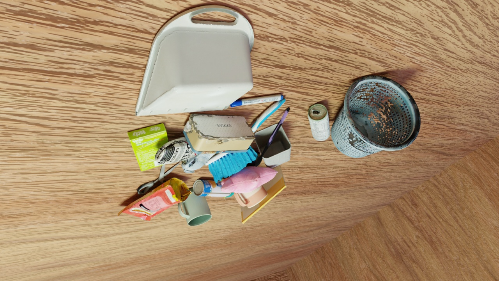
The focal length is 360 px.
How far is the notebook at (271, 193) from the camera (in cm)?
126.4
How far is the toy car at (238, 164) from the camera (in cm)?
114.9
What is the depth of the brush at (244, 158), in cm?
99.6
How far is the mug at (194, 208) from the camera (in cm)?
118.0
